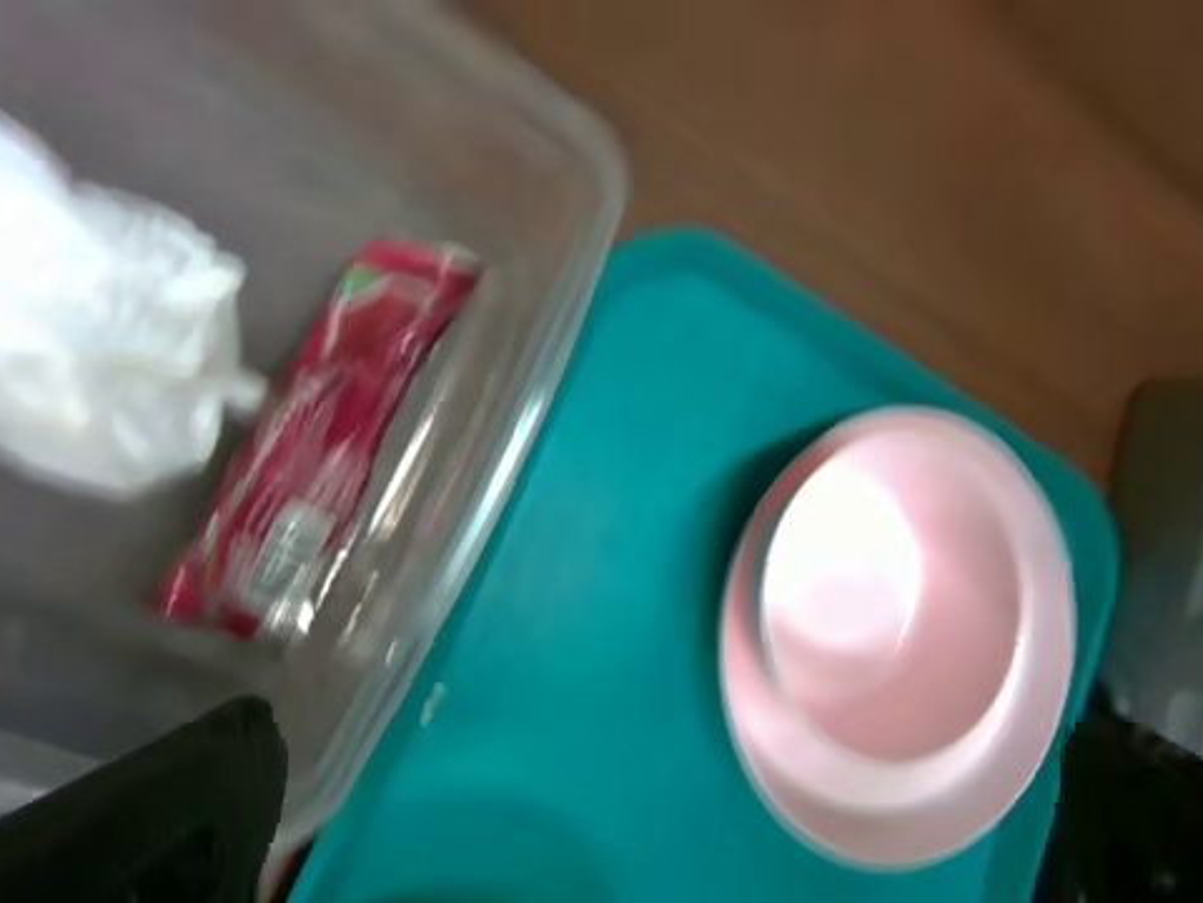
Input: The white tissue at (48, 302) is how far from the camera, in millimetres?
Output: 210 mm
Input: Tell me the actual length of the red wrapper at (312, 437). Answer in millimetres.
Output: 134 mm
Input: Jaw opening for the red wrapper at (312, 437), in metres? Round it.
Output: 0.04 m
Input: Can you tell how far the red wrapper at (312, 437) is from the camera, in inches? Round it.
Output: 10 in
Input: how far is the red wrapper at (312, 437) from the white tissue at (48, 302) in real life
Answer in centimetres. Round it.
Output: 7 cm
